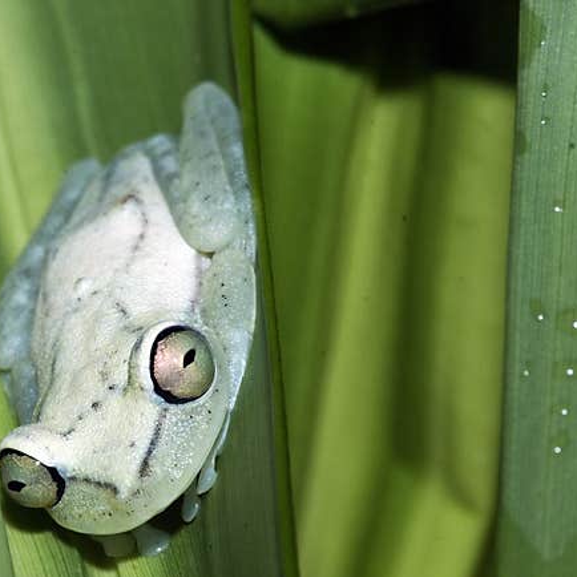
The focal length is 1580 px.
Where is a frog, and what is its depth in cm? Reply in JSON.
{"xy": [132, 330], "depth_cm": 13.9}
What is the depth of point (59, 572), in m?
0.13
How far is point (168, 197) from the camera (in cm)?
14.9
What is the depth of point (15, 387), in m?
0.14
